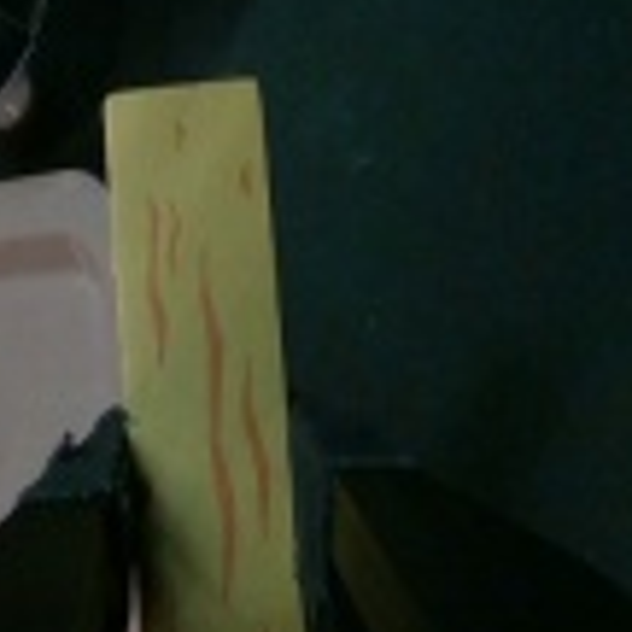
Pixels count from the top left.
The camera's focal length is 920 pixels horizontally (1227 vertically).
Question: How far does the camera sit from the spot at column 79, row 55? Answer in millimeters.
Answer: 242 mm

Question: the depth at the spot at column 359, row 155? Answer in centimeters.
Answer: 22.1 cm

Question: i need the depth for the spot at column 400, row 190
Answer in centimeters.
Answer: 21.7 cm

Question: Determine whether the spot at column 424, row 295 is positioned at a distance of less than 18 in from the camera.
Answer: yes

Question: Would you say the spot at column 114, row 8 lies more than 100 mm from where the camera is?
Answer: yes

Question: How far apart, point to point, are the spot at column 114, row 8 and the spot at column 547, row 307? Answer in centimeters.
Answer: 12.8 cm

